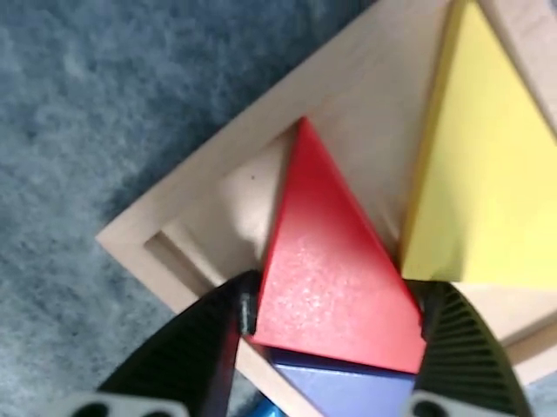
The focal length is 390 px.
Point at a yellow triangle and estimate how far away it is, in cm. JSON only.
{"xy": [480, 225], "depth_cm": 10.6}
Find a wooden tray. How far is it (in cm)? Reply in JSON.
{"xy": [197, 228], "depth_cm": 11.2}
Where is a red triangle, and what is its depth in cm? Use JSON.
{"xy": [335, 301], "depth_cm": 11.2}
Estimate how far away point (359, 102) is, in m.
0.10
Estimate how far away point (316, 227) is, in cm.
10.3
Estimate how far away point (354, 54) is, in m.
0.09
